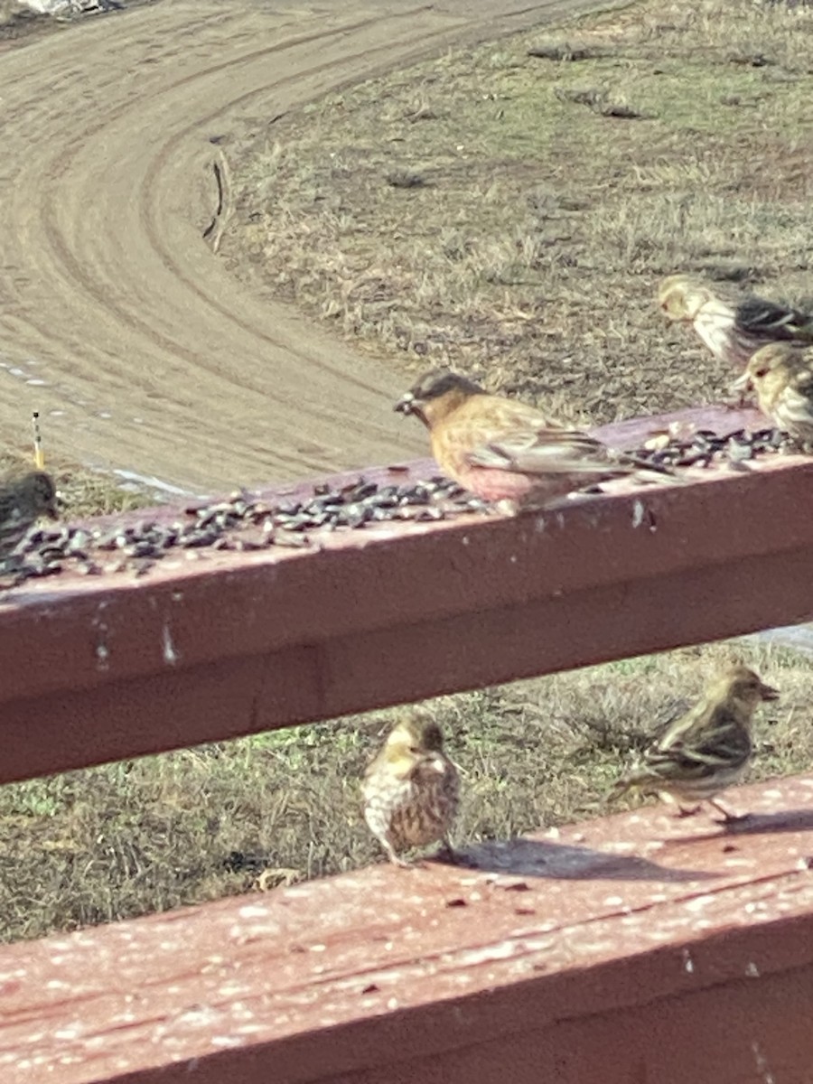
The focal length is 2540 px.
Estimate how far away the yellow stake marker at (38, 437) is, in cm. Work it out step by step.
Opposite edges: (36, 410), (39, 470)
Actual size across the view ≈ 36.0 cm
Size in the image = √((39 - 36)² + (470 - 410)²) = 60 px
Distance from the camera = focal length · actual size / size in the image = 2540 · 36.0 / 60 = 1524.0 cm
